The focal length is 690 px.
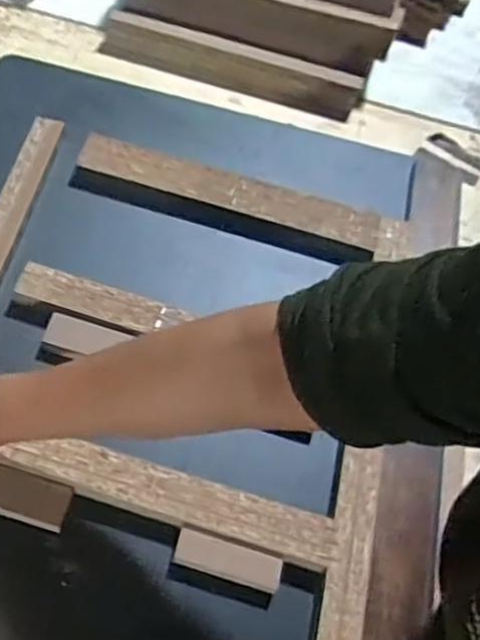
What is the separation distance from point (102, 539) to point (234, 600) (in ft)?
0.360

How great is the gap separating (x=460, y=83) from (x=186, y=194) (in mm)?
492

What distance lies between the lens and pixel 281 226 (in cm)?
71.8

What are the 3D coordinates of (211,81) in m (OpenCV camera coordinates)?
(-0.038, -0.296, 0.866)

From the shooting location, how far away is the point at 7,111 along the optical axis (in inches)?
30.98

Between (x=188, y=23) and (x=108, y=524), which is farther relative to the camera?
(x=188, y=23)

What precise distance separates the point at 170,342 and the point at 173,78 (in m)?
0.519

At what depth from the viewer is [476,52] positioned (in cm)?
104.1

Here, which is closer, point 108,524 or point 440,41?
point 108,524

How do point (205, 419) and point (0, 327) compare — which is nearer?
point (205, 419)

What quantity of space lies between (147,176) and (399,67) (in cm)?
44.7

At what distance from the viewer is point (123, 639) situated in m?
0.490

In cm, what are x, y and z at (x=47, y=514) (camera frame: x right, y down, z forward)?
(-15.0, 15.1, 51.7)

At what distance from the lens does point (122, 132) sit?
0.786 meters

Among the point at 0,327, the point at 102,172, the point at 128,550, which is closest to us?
the point at 128,550

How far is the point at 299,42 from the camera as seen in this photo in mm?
886

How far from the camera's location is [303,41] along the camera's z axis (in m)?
0.884

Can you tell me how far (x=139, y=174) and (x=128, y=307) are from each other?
0.168 meters

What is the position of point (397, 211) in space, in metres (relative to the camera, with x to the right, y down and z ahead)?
(0.162, -0.114, 0.760)

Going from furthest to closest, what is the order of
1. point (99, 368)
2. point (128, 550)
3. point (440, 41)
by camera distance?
point (440, 41) > point (128, 550) > point (99, 368)

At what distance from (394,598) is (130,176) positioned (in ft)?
1.506

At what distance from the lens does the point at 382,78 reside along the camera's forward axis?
0.938m

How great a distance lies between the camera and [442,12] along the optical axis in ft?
3.310
